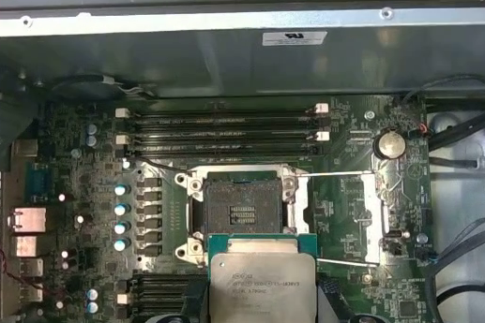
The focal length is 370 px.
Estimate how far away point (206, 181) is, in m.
0.283
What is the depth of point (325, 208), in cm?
28.1
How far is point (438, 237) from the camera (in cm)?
29.1
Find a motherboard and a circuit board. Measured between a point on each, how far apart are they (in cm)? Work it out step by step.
Motherboard: at (150, 189), depth: about 28.4 cm
Circuit board: at (79, 166), depth: about 28.8 cm
Offset in the image plane: about 5.9 cm
Depth offset = 28.8 - 28.4 = 0.4 cm
Distance = sqrt(offset in the image plane^2 + depth offset^2) = sqrt(5.9^2 + 0.4^2) = 5.9 cm
